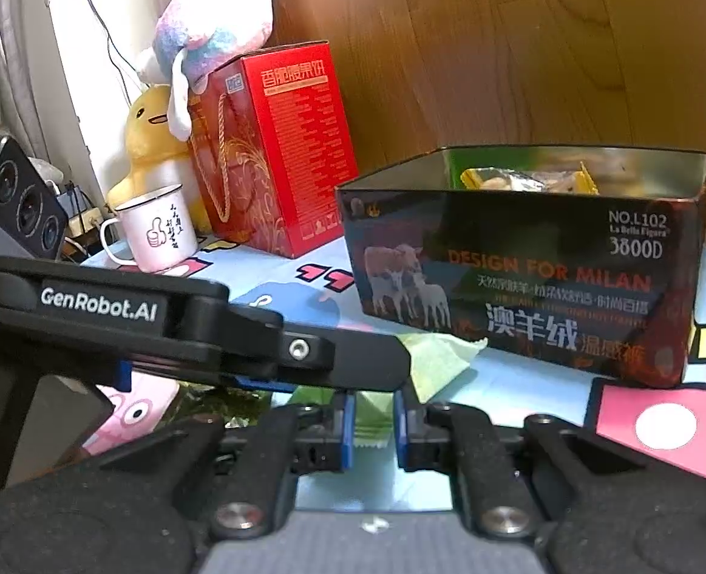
**Question:** What's the depth to the enamel mug near (154, 229)? Reply in plain English.
**Answer:** From the viewpoint of this photo, the enamel mug near (154, 229) is 46.8 cm away.

**Question:** What's the depth to the red gift box near (274, 151)? Reply in plain English.
**Answer:** From the viewpoint of this photo, the red gift box near (274, 151) is 37.7 cm away.

**Question:** What's the depth to the point at (131, 463)? Reply in plain English.
**Answer:** From the viewpoint of this photo, the point at (131, 463) is 7.0 cm away.

**Question:** What's the depth to the point at (72, 249)? Reply in plain English.
**Answer:** From the viewpoint of this photo, the point at (72, 249) is 71.1 cm away.

**Question:** What's the depth to the point at (628, 287)? Reply in plain English.
**Answer:** From the viewpoint of this photo, the point at (628, 287) is 15.2 cm away.

**Question:** What's the depth to the point at (606, 284)? Reply in plain English.
**Answer:** From the viewpoint of this photo, the point at (606, 284) is 15.9 cm away.

**Question:** what's the real distance the red gift box near (274, 151) to the enamel mug near (154, 229)
Reply in plain English.
**Answer:** A string stretched from the red gift box near (274, 151) to the enamel mug near (154, 229) would measure 18.7 cm.

**Question:** Depth of the point at (607, 458) from the viewer? Reply in plain English.
**Answer:** Along the camera's viewing axis, the point at (607, 458) is 6.8 cm out.

